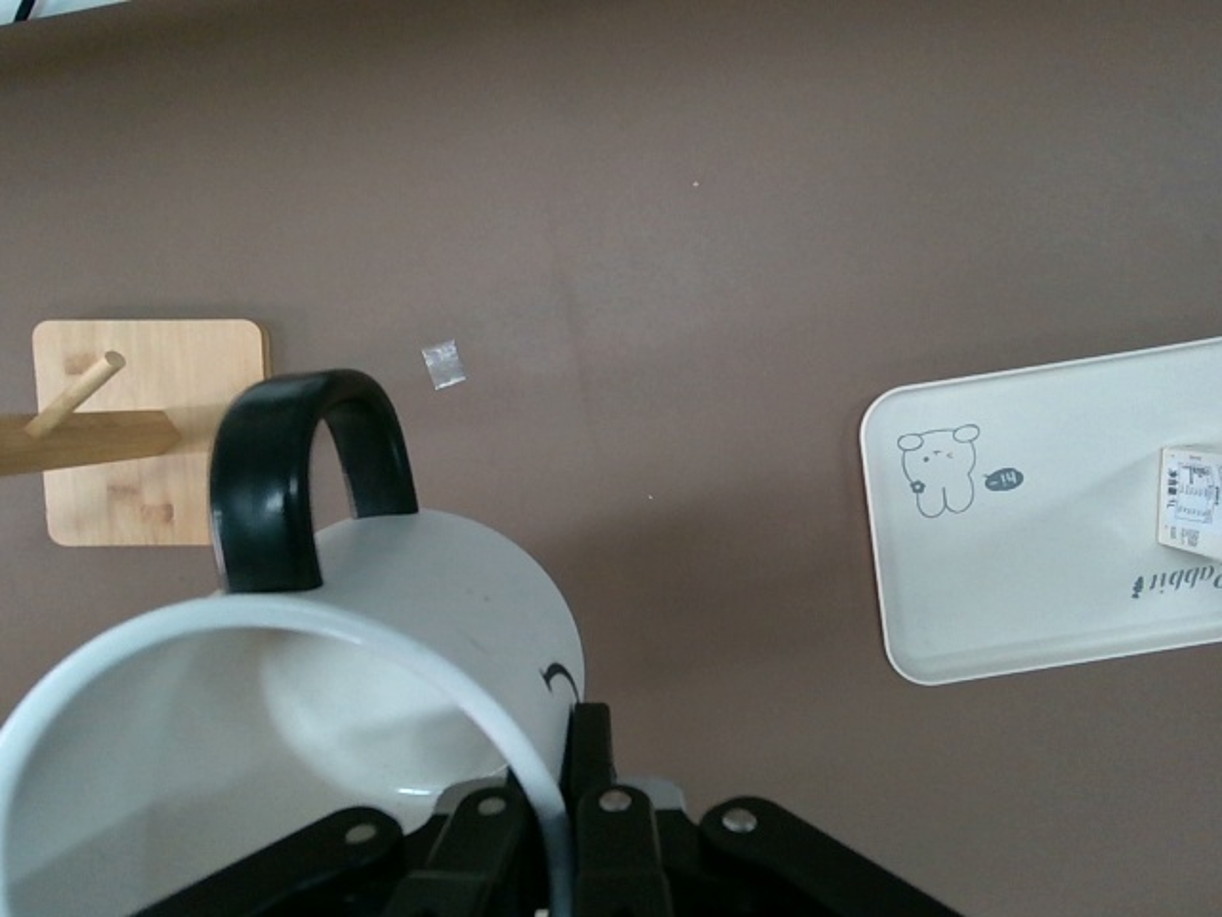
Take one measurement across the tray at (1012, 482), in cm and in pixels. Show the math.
Physical span ≈ 21.9 cm
Edges: (1034, 368), (1078, 661)
Span in pixels = √((1078 - 1034)² + (661 - 368)²) = 296 px
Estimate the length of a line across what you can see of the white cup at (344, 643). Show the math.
Physical span ≈ 8.9 cm
Edges: (90, 643), (579, 643)
Span in pixels = 579 - 90 = 489 px
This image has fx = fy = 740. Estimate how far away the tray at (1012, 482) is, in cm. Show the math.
Depth = focal length × physical span / span in pixels = 740 × 21.9 / 296 = 54.7 cm
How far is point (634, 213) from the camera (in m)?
0.51
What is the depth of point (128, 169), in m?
0.51
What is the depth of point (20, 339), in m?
0.52
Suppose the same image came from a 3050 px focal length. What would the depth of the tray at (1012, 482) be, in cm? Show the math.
Depth = focal length × physical span / span in pixels = 3050 × 21.9 / 296 = 225.7 cm
